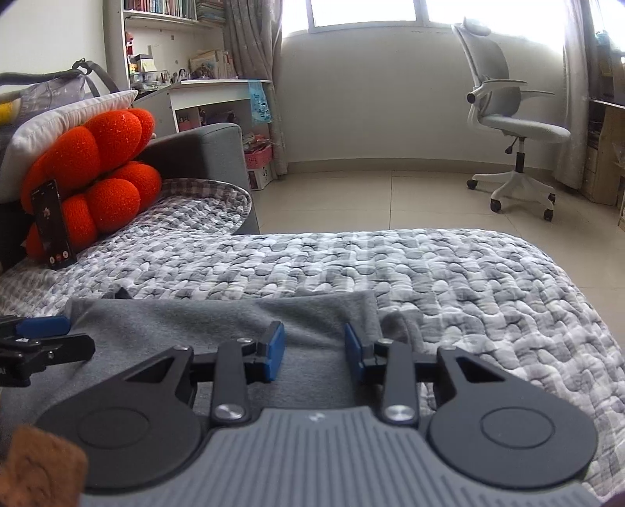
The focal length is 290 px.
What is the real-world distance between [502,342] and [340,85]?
196.5 centimetres

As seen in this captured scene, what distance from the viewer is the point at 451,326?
17.2cm

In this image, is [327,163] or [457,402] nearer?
[457,402]

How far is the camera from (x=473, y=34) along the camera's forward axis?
103.1cm

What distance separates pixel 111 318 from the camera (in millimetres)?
183

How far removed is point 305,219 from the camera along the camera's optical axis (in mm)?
1357

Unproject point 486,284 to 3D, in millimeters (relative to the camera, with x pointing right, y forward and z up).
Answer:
(135, 199, -21)

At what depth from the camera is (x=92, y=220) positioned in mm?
414

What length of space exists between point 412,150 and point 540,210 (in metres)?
0.957

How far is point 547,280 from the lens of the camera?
7.38 inches

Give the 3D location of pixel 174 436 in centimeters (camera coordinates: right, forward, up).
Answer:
(-2.8, 4.5, -3.6)

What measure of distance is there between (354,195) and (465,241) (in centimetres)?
132.4

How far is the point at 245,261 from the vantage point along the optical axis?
0.282m

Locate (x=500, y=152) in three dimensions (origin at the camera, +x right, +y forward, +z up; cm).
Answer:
(129.0, 161.8, 73.9)

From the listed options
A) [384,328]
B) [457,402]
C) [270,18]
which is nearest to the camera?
[457,402]

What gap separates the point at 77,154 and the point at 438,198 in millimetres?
1502

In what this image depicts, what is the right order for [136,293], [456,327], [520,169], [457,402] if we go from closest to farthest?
1. [457,402]
2. [456,327]
3. [136,293]
4. [520,169]

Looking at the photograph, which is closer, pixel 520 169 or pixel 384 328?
pixel 384 328

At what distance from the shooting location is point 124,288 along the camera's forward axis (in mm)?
256

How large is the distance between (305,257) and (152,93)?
46.11 inches

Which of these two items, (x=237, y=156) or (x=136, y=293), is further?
(x=237, y=156)

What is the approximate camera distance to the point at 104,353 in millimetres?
157

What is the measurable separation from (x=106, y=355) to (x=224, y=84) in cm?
144.6
